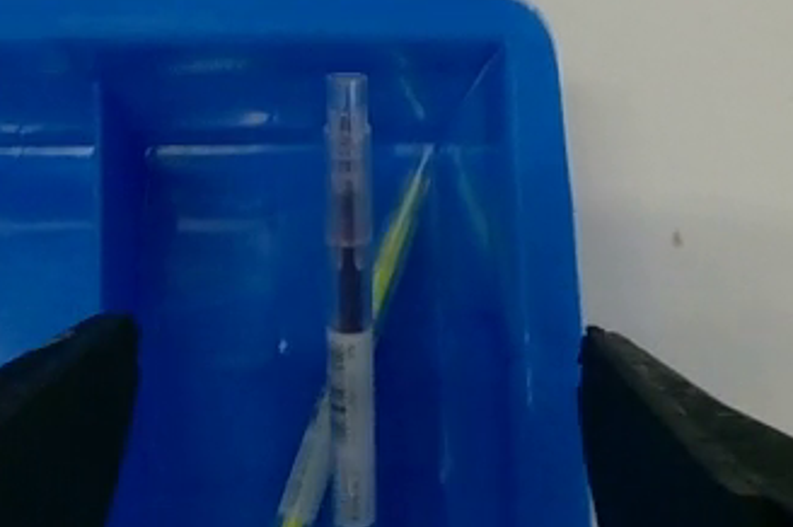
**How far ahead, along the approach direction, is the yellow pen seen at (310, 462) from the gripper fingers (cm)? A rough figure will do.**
3 cm

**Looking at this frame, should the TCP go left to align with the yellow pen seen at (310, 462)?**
yes

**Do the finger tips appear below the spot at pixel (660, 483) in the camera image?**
no

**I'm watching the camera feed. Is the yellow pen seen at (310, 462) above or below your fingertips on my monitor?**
below

